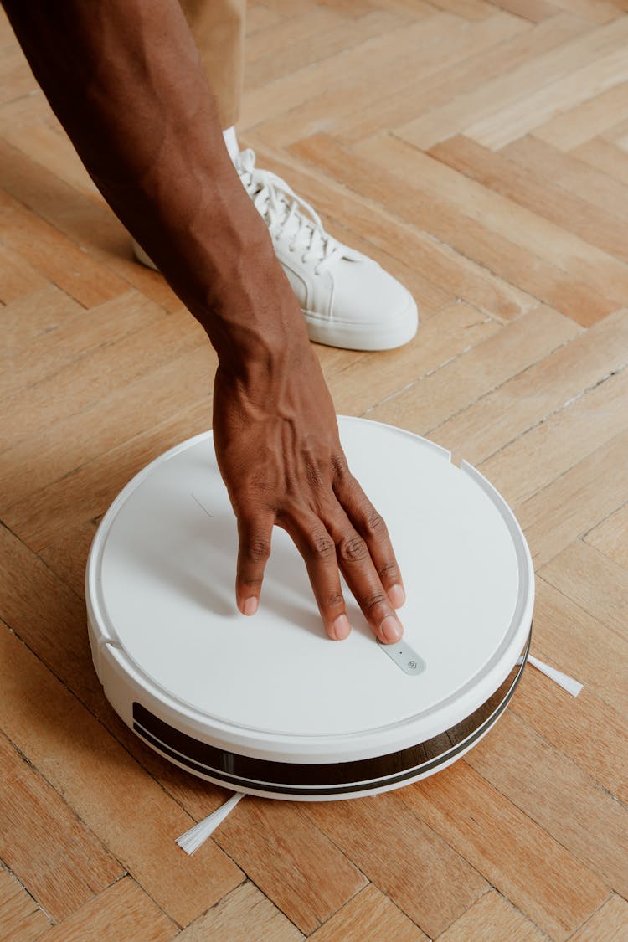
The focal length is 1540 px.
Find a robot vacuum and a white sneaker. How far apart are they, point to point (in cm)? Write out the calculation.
Robot vacuum: pixel (285, 651), depth ≈ 115.9 cm
White sneaker: pixel (327, 270), depth ≈ 153.1 cm
Difference across the image ≈ 33.7 cm
Depth difference = 153.1 - 115.9 = 37.2 cm
Distance = sqrt(difference across the image^2 + depth difference^2) = sqrt(33.7^2 + 37.2^2) = 50.2 cm
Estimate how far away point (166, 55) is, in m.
1.057
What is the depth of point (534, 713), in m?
1.221
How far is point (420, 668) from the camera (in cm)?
115.2
